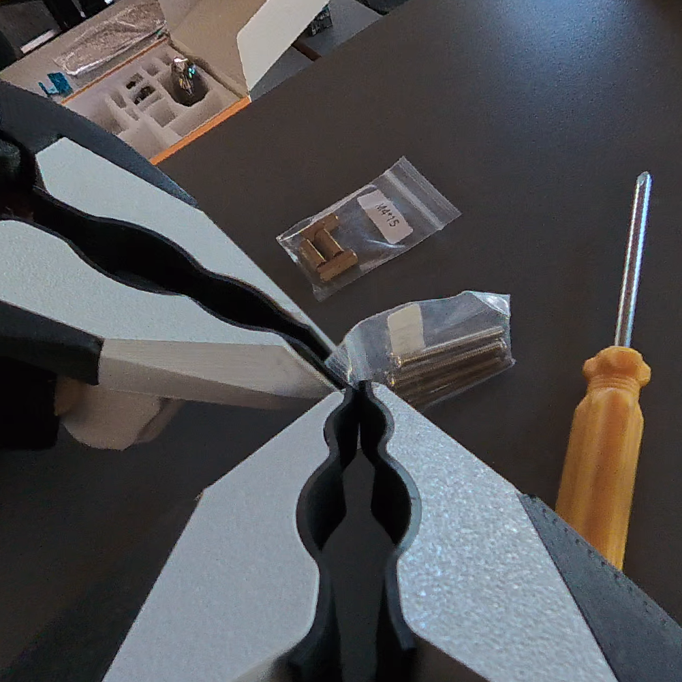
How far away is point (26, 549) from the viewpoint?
0.180 metres

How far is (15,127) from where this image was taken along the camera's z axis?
0.162 m

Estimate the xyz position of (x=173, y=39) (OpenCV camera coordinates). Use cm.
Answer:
(-32.9, -57.3, 125.0)

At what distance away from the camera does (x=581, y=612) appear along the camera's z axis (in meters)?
0.067

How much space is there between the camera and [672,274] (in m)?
0.178

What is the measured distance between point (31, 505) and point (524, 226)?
201 mm

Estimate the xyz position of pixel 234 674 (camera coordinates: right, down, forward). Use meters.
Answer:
(-0.013, 0.041, 0.061)

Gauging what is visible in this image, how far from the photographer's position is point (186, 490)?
0.177 meters

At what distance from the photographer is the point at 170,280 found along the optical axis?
0.522ft

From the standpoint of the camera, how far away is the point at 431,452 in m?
0.103

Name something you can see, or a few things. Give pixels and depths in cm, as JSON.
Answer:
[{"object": "bag", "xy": [439, 346], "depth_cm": 15.6}]

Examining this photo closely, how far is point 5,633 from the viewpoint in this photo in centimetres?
16.3
